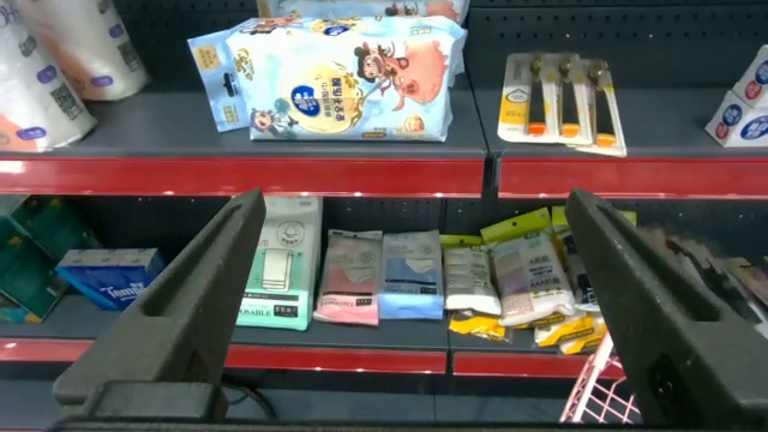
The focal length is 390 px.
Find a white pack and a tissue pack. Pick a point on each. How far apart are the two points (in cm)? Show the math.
White pack: pixel (471, 293), depth ≈ 69.4 cm
Tissue pack: pixel (345, 78), depth ≈ 34.5 cm
Gap in the image plane ≈ 32.3 cm
Depth gap = 69.4 - 34.5 = 34.9 cm
Straight-line distance = √(gap in the image plane² + depth gap²) = √(32.3² + 34.9²) = 47.6 cm
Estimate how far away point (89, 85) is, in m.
0.47
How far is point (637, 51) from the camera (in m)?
0.56
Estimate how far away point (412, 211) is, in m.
0.80
